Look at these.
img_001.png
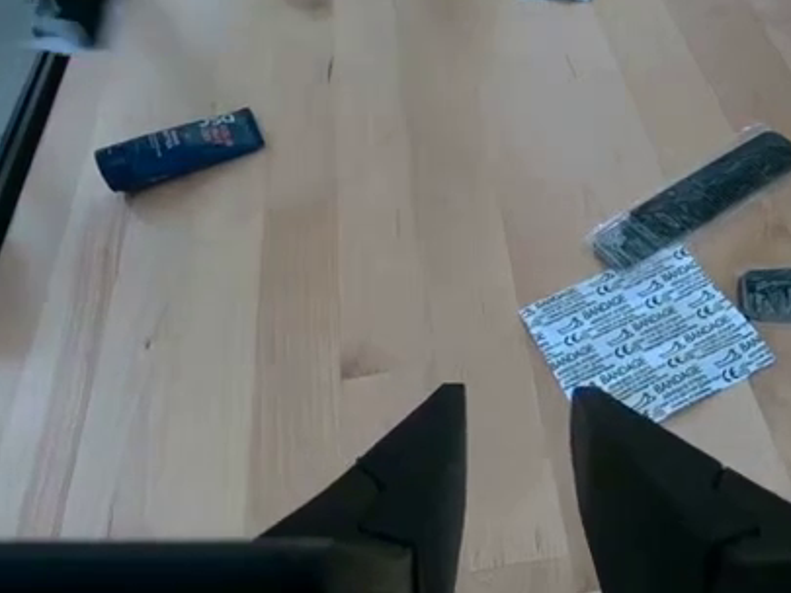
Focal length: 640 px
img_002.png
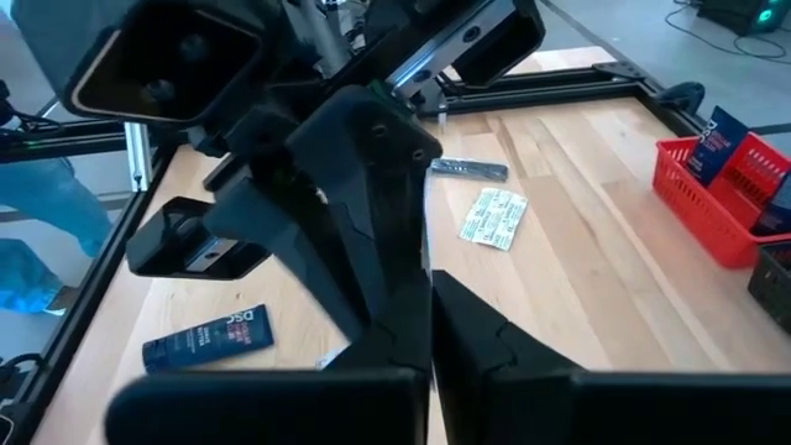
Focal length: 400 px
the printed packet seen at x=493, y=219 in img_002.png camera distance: 45.1 cm.
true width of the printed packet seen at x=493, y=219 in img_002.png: 5.5 cm.
